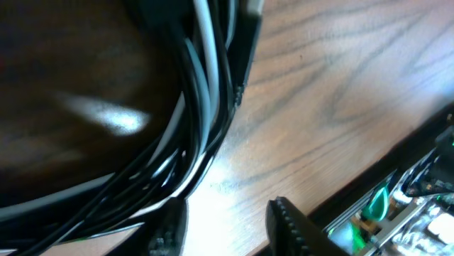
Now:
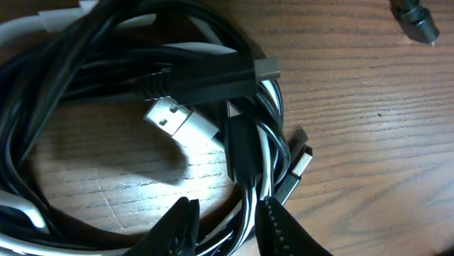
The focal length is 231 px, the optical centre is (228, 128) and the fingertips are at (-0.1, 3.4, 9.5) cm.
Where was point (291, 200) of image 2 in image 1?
[262, 83]
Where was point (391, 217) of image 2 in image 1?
[376, 94]
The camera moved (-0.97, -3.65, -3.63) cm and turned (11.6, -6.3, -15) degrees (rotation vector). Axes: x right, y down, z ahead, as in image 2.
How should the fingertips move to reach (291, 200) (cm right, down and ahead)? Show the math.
Same point in image 1: (262, 83)
Lens distortion: small
Without the rotation = (262, 83) rotated by (-11.6, 6.3, 15) degrees = (292, 143)
Disparity in y = 143 − 200 = -57 px
Pixels from centre = 143 − 128 = 15 px
Depth = (focal length × move down − pixels from centre × move ahead) / disparity = (231 × (-3.65) − 15 × (-3.63)) / (-57) = (-843.15 − (-54.45)) / (-57) = -788.7 / (-57) = 13.8 cm
Right of the camera = (x − centre x) × depth / focal length = (291 − 228) × 13.8 / 231 = 3.8 cm
Down from the camera = (y − centre y) × depth / focal length = (200 − 128) × 13.8 / 231 = 4.3 cm
Offset = (right, down, depth) − fingertips = (3.8, 4.3, 13.8) − (-0.1, 3.4, 9.5) = (3.9, 0.9, 4.3) cm
Between the fingers? no
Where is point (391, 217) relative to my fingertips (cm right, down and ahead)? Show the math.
Same point in image 1: (376, 94)
Lens distortion: small
Without the rotation = (376, 94) rotated by (-11.6, 6.3, 15) degrees = (414, 186)
Disparity in y = 186 − 217 = -31 px
Pixels from centre = 186 − 128 = 58 px
Depth = (focal length × move down − pixels from centre × move ahead) / disparity = (231 × (-3.65) − 58 × (-3.63)) / (-31) = (-843.15 − (-210.54)) / (-31) = -632.61 / (-31) = 20.4 cm
Right of the camera ≈ 14.5 cm
Down from the camera ≈ 8.0 cm
Offset = (right, down, depth) − fingertips = (14.5, 8.0, 20.4) − (-0.1, 3.4, 9.5) = (14.6, 4.6, 10.9) cm
Between the fingers? no
